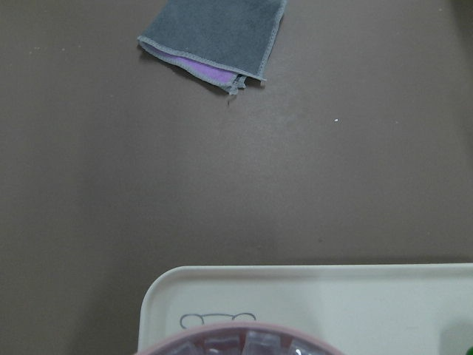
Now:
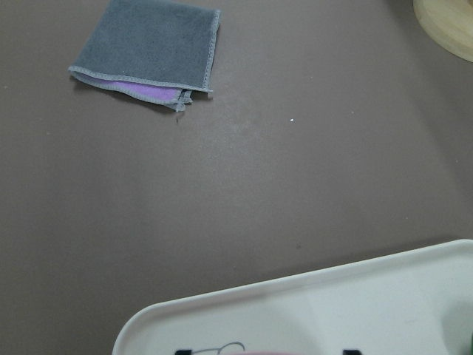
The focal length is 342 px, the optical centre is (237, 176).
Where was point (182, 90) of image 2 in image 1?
[237, 75]
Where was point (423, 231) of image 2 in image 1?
[441, 248]
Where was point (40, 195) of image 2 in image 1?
[98, 151]
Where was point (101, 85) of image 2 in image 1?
[165, 58]
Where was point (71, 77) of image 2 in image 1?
[139, 46]
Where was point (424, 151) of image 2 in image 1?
[460, 172]
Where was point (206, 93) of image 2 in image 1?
[259, 81]
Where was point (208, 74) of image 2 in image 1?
[264, 62]
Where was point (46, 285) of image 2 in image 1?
[94, 231]
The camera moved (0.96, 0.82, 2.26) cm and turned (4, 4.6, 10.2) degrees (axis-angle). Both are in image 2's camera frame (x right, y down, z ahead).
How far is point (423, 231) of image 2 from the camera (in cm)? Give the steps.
In image 1: (441, 248)
Lens distortion: small
Without the rotation = (441, 248) rotated by (-4, -4.6, -10.2) degrees = (419, 235)
Shift in x = 419 - 423 = -4 px, too small to triangulate
Estimated depth ≈ 28.9 cm
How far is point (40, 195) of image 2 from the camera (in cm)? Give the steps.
In image 1: (98, 151)
Lens distortion: small
Without the rotation = (98, 151) rotated by (-4, -4.6, -10.2) degrees = (65, 203)
Shift in x = 65 - 40 = 25 px
Pixels from centre = 65 - 237 = -172 px
Depth = (focal length * move right - pixels from centre * move ahead) / shift = (342 * 0.96 - (-172) * 2.26) / 25 = (328.32 - (-388.72)) / 25 = 717.04 / 25 = 28.7 cm
